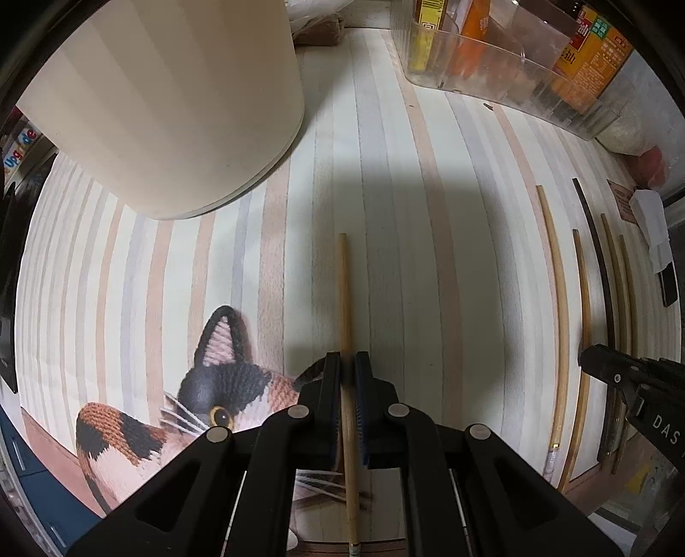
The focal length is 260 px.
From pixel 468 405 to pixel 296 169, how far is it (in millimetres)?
197

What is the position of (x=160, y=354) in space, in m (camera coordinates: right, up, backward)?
(-0.124, -0.043, -0.143)

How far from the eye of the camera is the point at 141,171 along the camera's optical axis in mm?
93

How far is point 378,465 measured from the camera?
62 mm

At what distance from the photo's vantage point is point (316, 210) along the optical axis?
162 mm

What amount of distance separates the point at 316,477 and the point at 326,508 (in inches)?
1.14

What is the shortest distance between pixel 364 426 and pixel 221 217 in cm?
15.5

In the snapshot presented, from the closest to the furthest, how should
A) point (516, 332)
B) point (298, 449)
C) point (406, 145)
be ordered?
point (298, 449)
point (516, 332)
point (406, 145)

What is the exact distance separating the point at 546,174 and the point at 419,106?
140mm

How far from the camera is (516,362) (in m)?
0.15

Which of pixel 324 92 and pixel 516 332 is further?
pixel 324 92

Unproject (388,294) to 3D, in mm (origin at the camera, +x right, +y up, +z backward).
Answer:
(27, -2, -154)

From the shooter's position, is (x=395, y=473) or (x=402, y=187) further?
(x=402, y=187)

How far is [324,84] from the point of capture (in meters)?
0.19

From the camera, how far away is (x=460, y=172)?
0.565 feet

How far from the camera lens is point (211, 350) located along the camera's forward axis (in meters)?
0.14

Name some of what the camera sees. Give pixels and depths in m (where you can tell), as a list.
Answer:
- single chopstick [343, 291]: 0.148 m
- tub [171, 107]: 0.072 m
- clear bin [492, 73]

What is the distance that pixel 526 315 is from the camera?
0.508 ft
